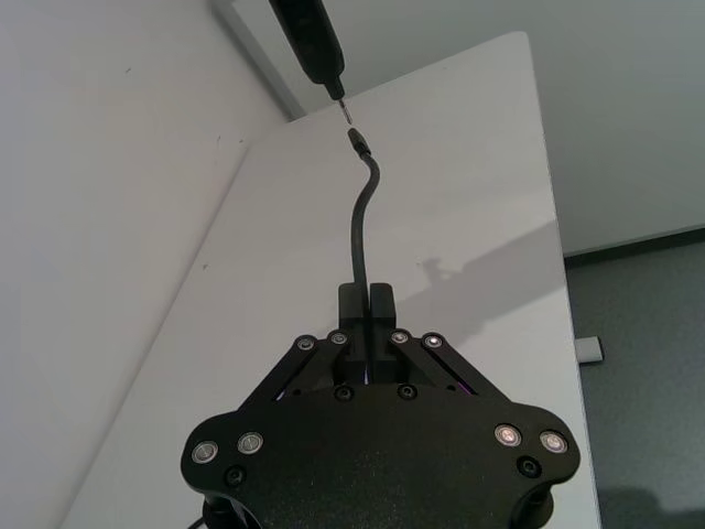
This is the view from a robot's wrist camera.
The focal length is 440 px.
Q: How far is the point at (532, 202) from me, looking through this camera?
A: 0.415 meters
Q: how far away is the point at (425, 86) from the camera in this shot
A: 0.652 meters
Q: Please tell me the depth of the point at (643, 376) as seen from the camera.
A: 0.976 meters
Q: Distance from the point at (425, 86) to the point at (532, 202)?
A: 0.324 meters
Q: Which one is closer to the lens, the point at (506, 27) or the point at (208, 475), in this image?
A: The point at (208, 475)
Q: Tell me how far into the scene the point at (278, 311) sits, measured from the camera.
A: 0.494 meters
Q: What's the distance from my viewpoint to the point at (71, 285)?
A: 0.505 meters
